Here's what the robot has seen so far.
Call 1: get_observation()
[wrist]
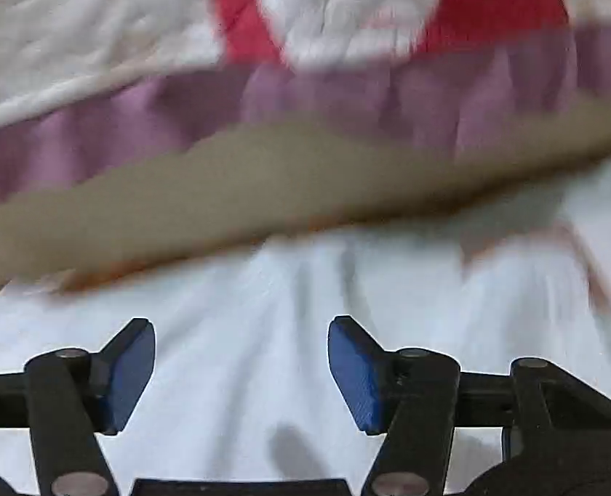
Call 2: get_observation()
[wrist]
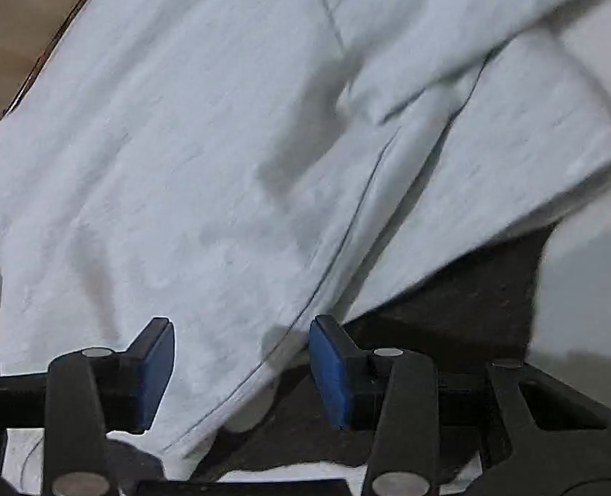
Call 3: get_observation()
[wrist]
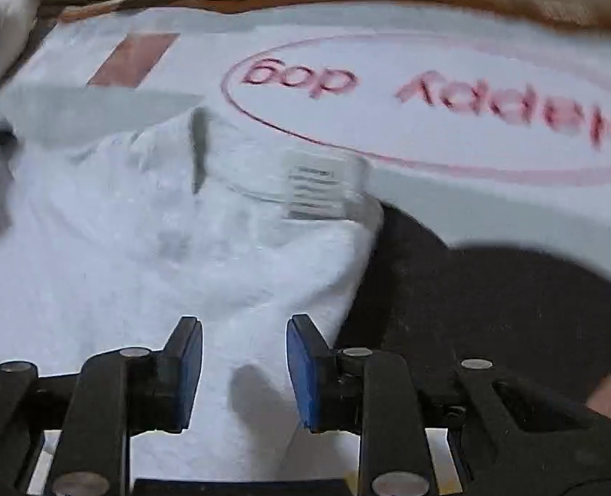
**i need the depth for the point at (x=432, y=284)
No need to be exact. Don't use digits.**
Twenty-three centimetres.

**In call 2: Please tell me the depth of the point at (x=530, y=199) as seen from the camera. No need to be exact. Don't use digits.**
Fourteen centimetres.

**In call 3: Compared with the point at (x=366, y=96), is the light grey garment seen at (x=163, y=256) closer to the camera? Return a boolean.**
True

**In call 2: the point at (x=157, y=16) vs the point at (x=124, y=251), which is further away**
The point at (x=157, y=16).

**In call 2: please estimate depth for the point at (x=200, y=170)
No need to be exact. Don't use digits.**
Twenty-four centimetres.

